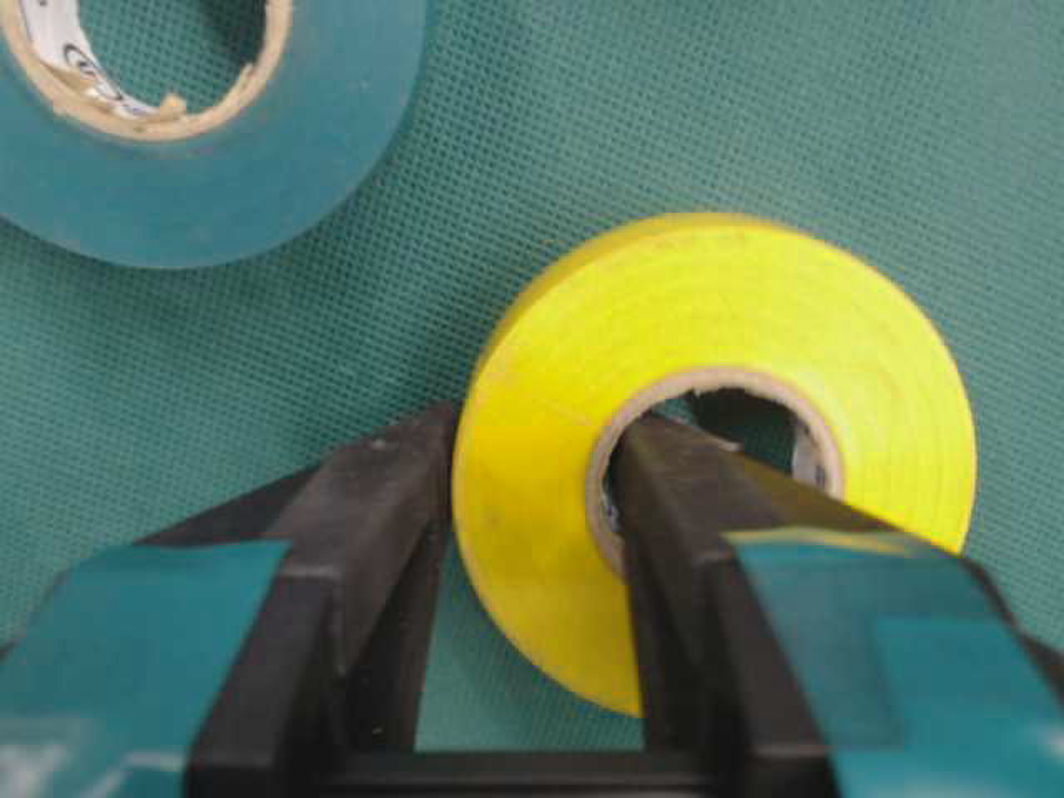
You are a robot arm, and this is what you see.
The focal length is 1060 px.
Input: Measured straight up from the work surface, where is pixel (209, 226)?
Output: Its height is 0.7 inches.
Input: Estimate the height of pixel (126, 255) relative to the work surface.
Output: Its height is 0.7 inches.
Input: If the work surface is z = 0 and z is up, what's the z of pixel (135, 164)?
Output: Its height is 0.7 inches.
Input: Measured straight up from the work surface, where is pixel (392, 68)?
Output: It's 0.7 inches up.
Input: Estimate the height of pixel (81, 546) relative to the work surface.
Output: It's 0.0 inches up.
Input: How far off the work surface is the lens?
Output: The camera is at 6.2 inches.
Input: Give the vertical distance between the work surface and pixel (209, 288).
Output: It's 0.0 inches up.
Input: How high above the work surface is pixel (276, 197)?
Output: Its height is 0.7 inches.
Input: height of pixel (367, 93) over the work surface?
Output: It's 0.7 inches up.
